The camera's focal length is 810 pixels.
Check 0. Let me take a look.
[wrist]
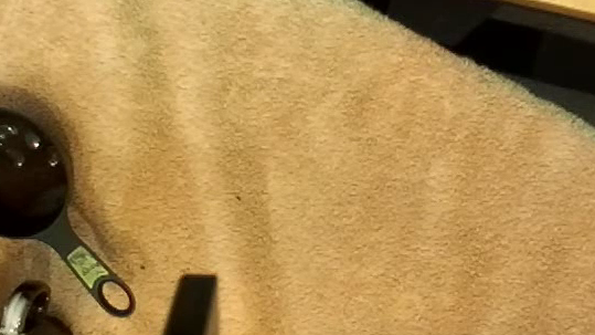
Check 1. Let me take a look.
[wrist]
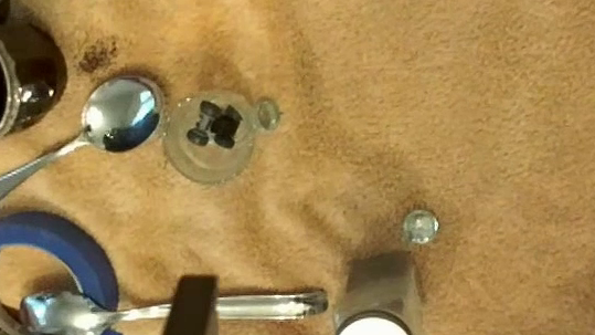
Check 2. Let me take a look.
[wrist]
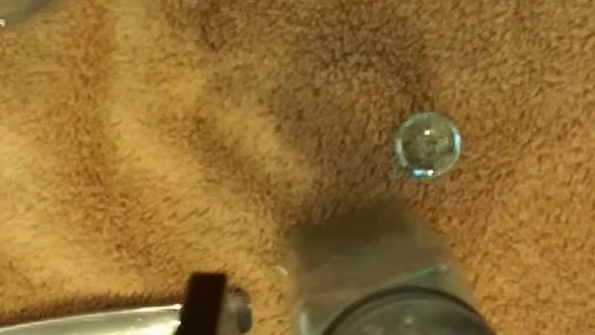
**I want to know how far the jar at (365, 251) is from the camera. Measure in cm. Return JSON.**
{"value_cm": 20.7}

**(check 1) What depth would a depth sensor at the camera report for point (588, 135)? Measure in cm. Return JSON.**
{"value_cm": 47.3}

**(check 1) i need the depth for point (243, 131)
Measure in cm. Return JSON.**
{"value_cm": 48.4}

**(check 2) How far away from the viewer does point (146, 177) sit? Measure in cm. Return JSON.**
{"value_cm": 25.8}

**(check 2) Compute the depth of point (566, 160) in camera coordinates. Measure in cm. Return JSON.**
{"value_cm": 26.2}

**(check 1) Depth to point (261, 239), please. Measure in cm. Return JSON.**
{"value_cm": 51.7}

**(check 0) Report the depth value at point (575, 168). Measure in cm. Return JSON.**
{"value_cm": 55.7}

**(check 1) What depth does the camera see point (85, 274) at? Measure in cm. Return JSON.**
{"value_cm": 51.6}

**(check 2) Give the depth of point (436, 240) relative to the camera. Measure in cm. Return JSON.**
{"value_cm": 21.5}

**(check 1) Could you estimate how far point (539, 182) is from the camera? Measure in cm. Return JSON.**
{"value_cm": 48.2}

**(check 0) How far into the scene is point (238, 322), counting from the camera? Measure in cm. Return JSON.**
{"value_cm": 57.7}

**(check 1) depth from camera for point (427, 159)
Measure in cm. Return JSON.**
{"value_cm": 49.1}

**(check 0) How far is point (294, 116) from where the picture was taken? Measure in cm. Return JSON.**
{"value_cm": 56.8}

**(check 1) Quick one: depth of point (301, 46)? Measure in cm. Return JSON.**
{"value_cm": 48.5}

